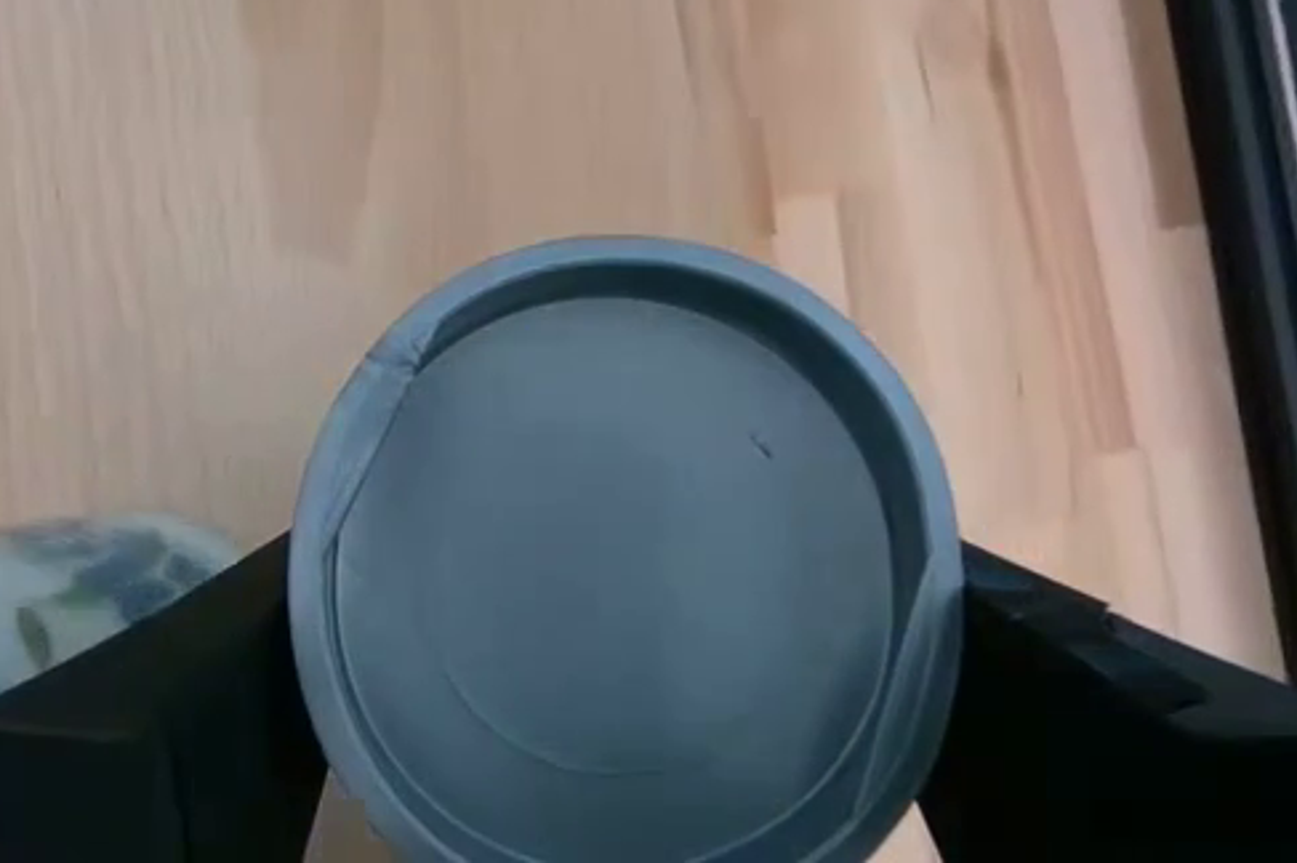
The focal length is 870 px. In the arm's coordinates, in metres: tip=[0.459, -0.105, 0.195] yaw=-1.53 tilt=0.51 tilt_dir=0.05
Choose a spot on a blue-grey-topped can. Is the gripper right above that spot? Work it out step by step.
Blue-grey-topped can: pixel (627, 581)
Spot straight below the gripper: (615, 537)
Error right in the picture: about 0.000 m
Error up in the picture: about -0.005 m
Picture right, in the arm's axes = (cos(yaw), sin(yaw)) = (cos(-1.53), sin(-1.53)) = (0.041, -0.999)
Picture up, in the arm's axes = (-sin(yaw), cos(yaw)) = (0.999, 0.041)
Move = error right * picture right + error up * picture up = 0.000 * (0.041, -0.999) + (-0.005) * (0.999, 0.041) = (-0.005, 0.000) m
New position = tip + move = (0.459, -0.105) + (-0.005, 0.000) = (0.454, -0.105) m
Distance to move = sqrt((-0.005)^2 + 0.000^2) = 0.005 m
Lined up (within 0.02 m)? 0.005 < 0.02, so yes
